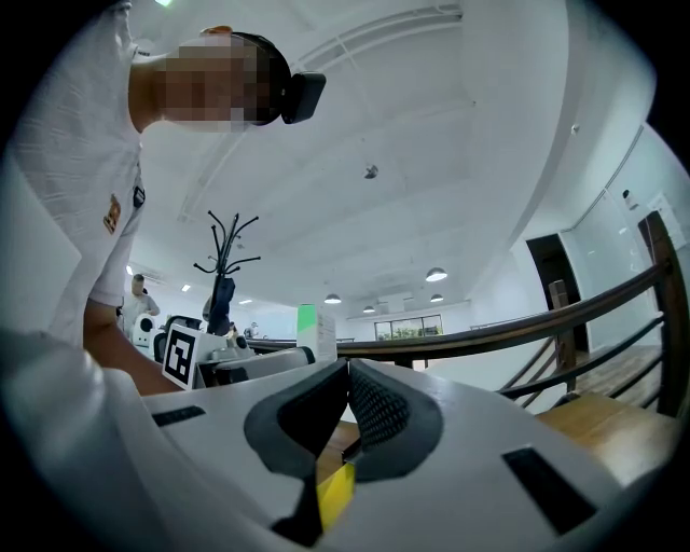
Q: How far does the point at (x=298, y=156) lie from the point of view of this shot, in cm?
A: ~243 cm
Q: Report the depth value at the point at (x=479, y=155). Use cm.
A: ~197 cm
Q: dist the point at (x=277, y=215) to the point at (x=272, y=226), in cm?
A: ~45 cm
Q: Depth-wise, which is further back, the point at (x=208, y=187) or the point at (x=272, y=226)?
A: the point at (x=272, y=226)
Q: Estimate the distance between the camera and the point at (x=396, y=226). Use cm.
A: ~412 cm
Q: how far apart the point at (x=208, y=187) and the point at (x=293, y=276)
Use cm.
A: ~417 cm
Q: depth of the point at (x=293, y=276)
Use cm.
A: ~618 cm
